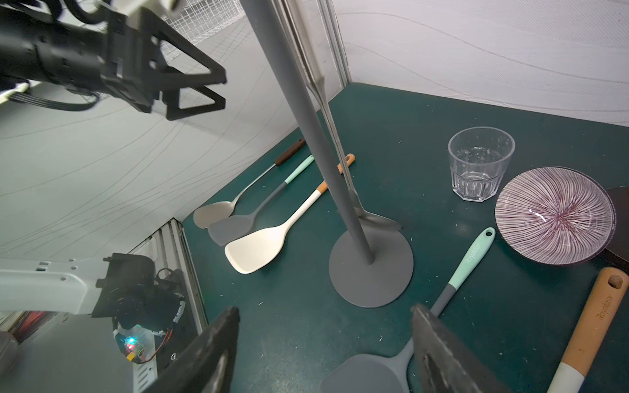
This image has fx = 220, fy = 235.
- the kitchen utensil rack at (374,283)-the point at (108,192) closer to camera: The kitchen utensil rack at (374,283).
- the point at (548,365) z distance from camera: 0.236 metres.
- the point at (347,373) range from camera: 0.299 metres.
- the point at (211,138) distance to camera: 0.658 metres.
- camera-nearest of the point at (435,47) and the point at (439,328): The point at (439,328).
